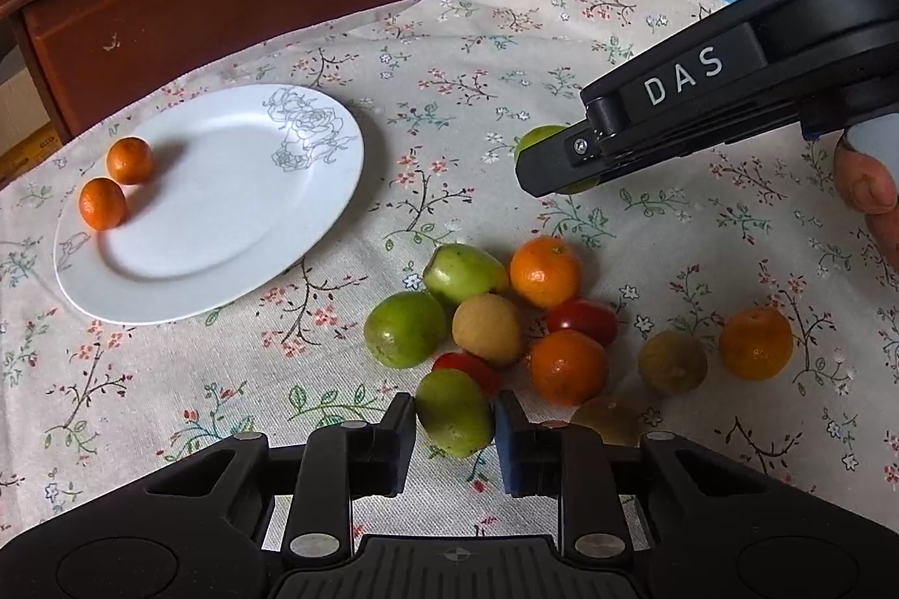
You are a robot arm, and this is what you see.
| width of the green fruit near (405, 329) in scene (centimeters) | 3.4 |
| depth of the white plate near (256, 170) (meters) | 0.274 |
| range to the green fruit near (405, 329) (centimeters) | 18.7 |
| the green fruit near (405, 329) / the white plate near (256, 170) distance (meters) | 0.161 |
